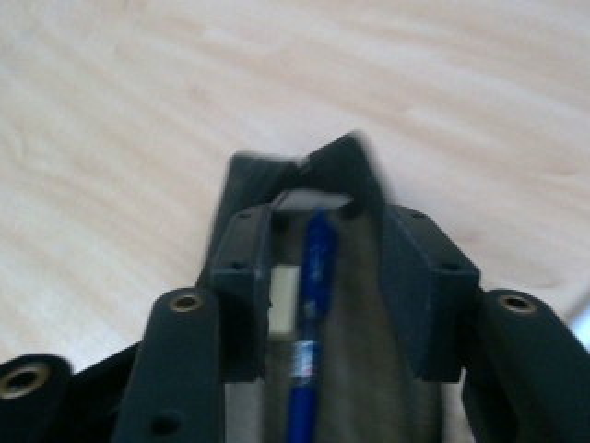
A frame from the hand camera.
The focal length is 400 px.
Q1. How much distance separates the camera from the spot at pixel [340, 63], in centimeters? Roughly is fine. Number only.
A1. 28

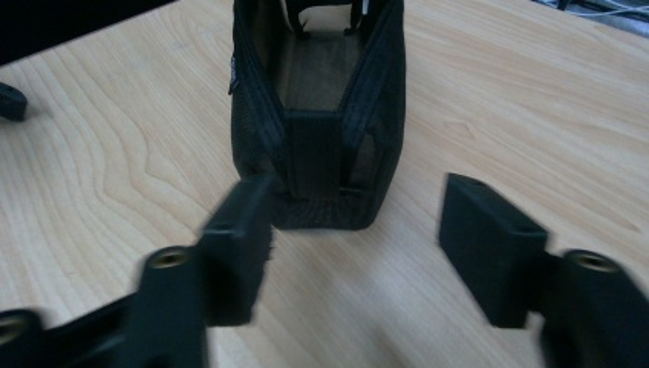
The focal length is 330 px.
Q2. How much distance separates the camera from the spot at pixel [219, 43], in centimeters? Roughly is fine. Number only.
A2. 29

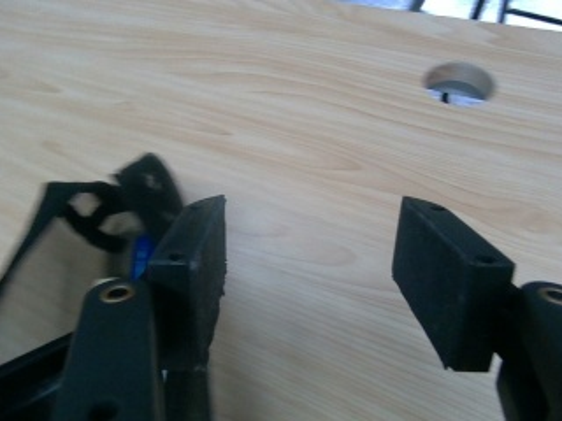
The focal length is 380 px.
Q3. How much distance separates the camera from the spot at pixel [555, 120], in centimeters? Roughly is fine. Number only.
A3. 26

